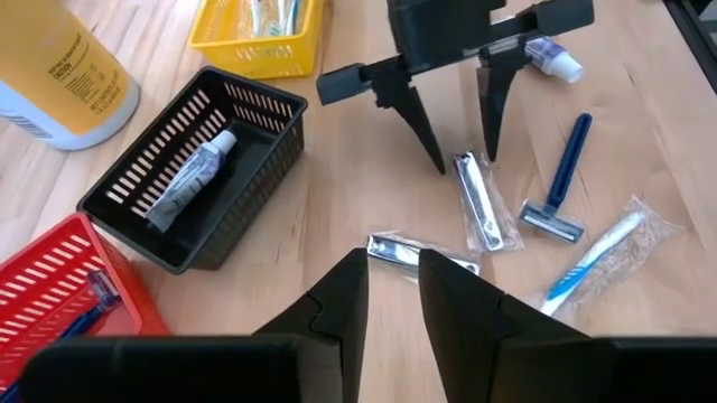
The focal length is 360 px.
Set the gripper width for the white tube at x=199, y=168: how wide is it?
2.3 cm
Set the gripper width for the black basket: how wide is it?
15.4 cm
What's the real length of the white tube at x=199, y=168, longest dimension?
9.7 cm
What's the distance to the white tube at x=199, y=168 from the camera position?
29.8 cm
